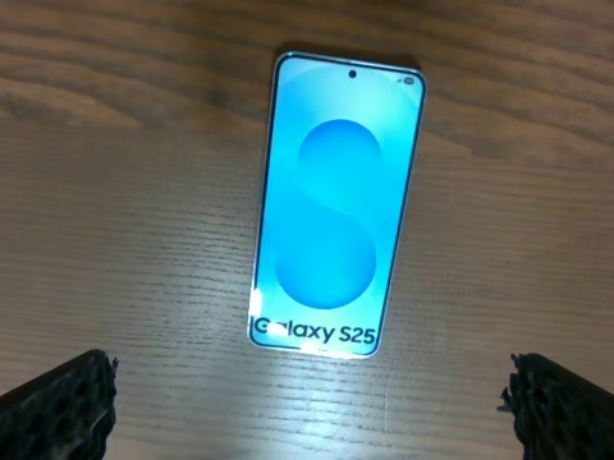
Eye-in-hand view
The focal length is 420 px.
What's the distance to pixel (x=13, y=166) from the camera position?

19.7 centimeters

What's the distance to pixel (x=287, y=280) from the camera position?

21.0 centimeters

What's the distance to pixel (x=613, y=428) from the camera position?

6.8 centimeters

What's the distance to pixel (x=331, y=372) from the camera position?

23.3 centimeters

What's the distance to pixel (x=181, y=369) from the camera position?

22.8 centimeters

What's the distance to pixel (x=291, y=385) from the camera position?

23.4 centimeters

